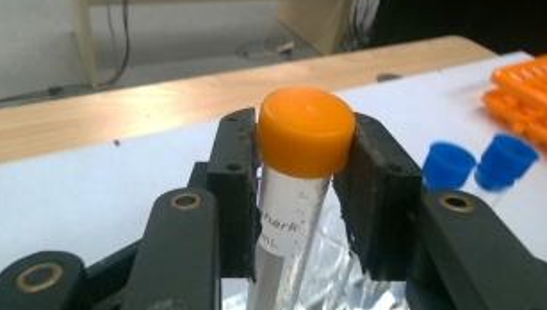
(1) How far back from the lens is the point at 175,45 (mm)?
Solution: 1885 millimeters
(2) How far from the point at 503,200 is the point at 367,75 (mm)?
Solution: 231 millimeters
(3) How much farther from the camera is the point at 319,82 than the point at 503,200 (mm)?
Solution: 140 millimeters
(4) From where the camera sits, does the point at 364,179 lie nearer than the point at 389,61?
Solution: yes
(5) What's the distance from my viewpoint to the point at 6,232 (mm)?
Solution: 224 millimeters
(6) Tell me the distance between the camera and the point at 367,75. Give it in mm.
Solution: 497 millimeters
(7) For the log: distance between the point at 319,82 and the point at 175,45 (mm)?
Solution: 1589 millimeters
